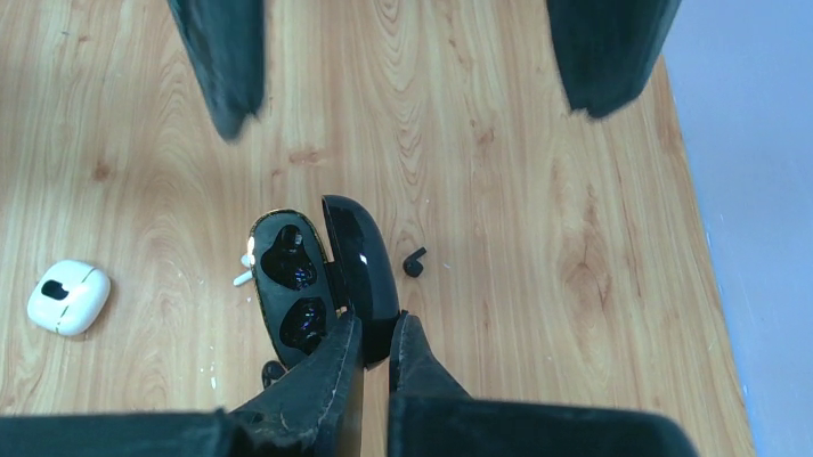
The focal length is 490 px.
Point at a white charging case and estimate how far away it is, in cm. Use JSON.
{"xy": [65, 302], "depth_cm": 34.9}
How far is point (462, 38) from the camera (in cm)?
52.2
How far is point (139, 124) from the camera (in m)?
0.42
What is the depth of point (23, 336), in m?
0.36
